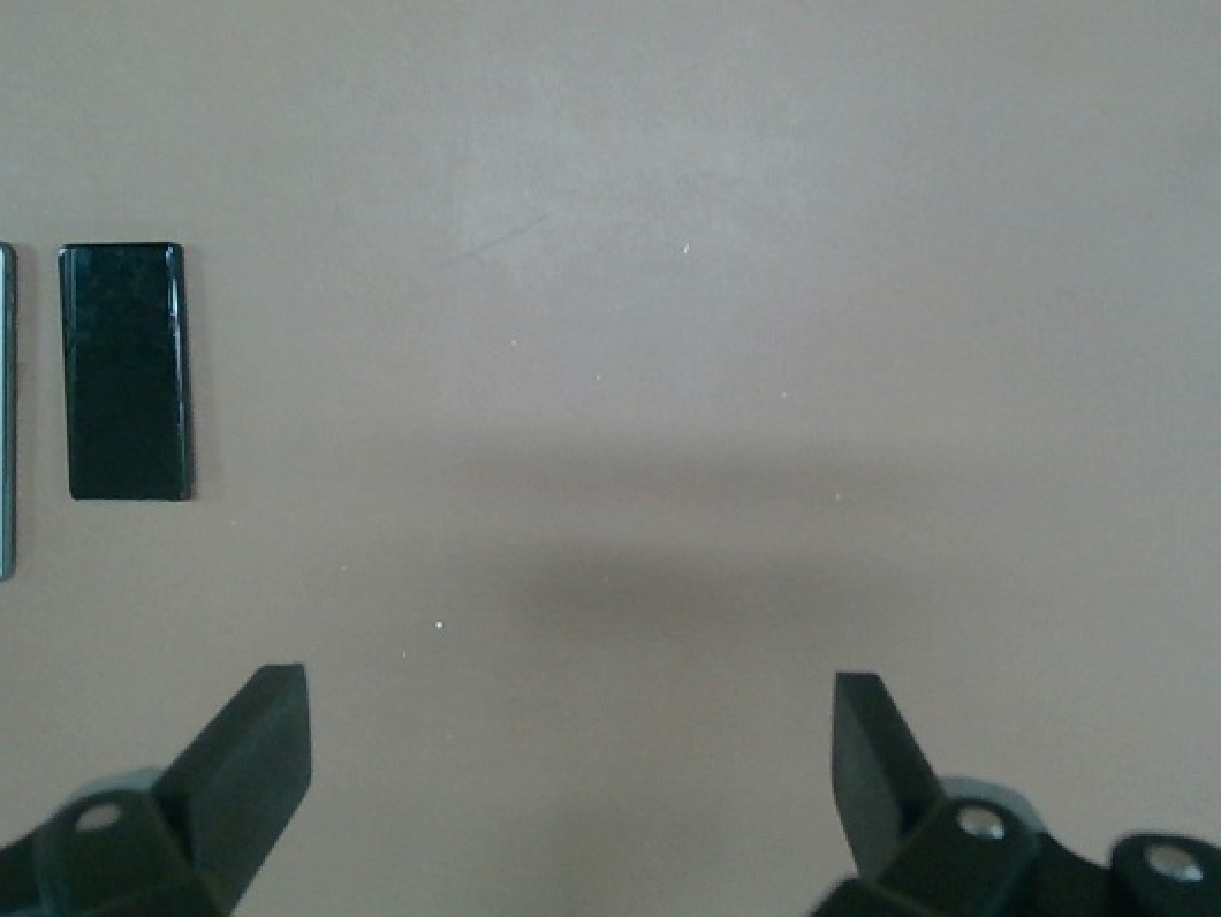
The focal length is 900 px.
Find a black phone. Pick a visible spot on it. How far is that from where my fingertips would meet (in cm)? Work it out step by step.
Where the fingertips would meet: pixel (580, 692), depth: about 16.4 cm
Black phone: pixel (123, 312), depth: about 53.1 cm
Forward = object depth - fingertip depth = 53.1 - 16.4 = 36.7 cm
Right of the fingertips: about -29.9 cm
Down from the fingertips: about -9.3 cm
Total distance = sqrt(forward^2 + right^2 + down^2) = sqrt(36.7^2 + (-29.9)^2 + (-9.3)^2) = 48.2 cm
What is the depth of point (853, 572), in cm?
54.8
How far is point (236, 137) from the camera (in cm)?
53.0
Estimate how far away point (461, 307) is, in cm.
53.7
